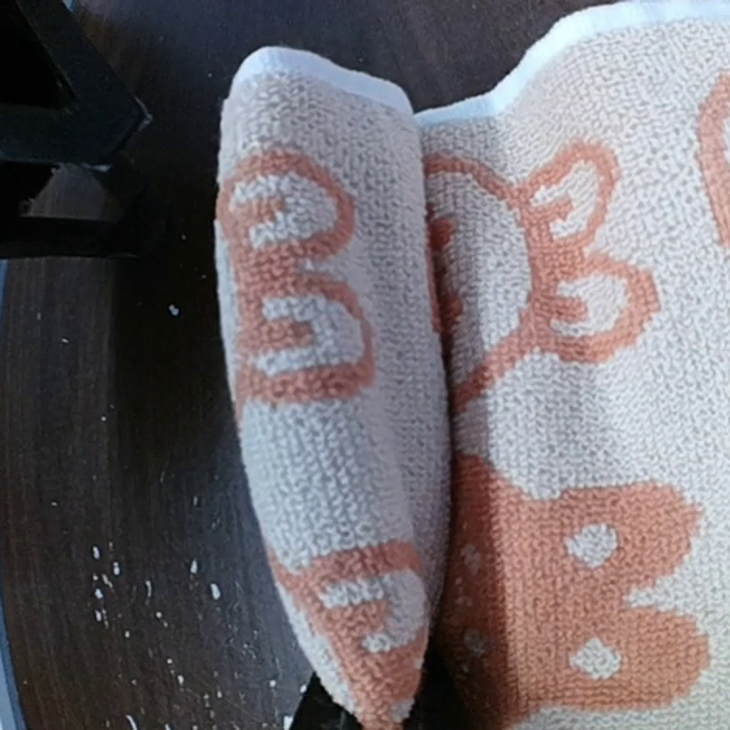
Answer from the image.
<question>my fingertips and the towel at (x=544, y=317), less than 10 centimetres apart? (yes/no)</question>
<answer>Yes.</answer>
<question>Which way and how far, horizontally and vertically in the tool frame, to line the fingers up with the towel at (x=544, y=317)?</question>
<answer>Right by 2.7 centimetres; up by 6.1 centimetres.</answer>
